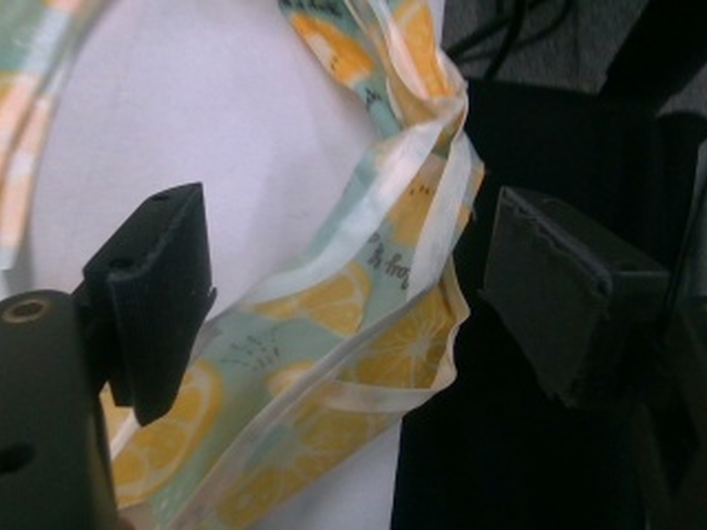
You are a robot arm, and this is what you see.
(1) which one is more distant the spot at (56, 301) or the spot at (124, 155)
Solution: The spot at (124, 155).
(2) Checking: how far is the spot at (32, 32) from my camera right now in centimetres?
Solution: ~15.4 centimeters.
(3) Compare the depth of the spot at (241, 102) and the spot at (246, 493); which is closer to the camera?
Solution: The spot at (246, 493).
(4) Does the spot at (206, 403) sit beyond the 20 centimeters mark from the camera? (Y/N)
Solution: N.
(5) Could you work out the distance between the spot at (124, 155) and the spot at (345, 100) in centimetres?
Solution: ~7.7 centimeters.
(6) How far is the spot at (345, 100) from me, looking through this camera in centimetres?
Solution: ~16.8 centimeters.
